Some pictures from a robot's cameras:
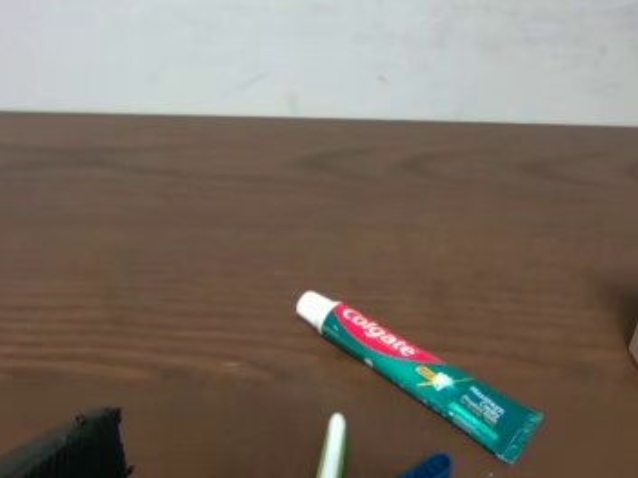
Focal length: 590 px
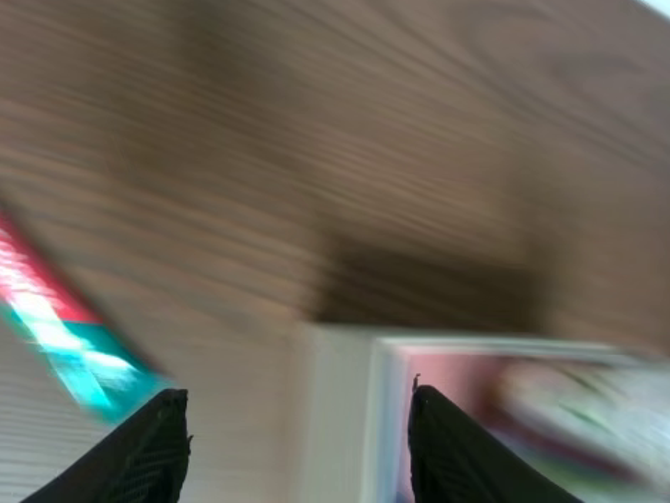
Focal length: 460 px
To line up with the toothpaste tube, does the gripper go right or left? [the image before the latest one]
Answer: right
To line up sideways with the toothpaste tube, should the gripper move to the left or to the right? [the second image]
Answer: left
